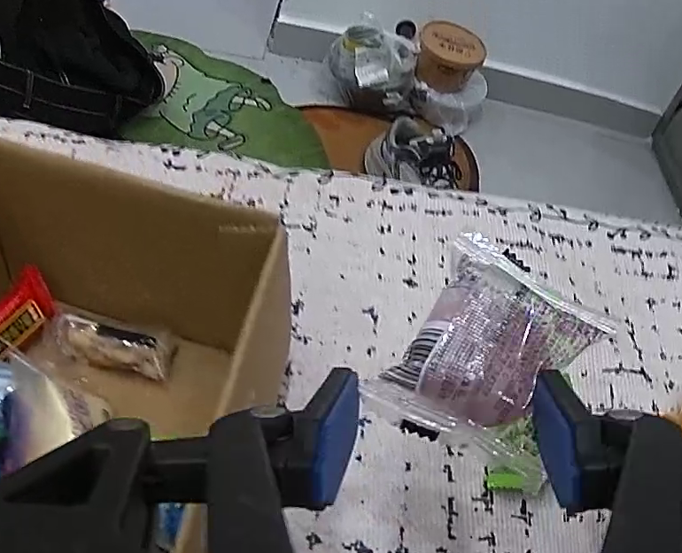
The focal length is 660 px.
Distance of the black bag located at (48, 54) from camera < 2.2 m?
Yes

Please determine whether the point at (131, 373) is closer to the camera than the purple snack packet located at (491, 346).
No

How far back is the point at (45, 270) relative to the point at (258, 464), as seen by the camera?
About 0.214 m

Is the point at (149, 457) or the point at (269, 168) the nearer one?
The point at (149, 457)

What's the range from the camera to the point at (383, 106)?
About 1.202 m

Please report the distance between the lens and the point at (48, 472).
About 0.084 m

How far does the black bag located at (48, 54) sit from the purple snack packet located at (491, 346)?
About 0.954 m

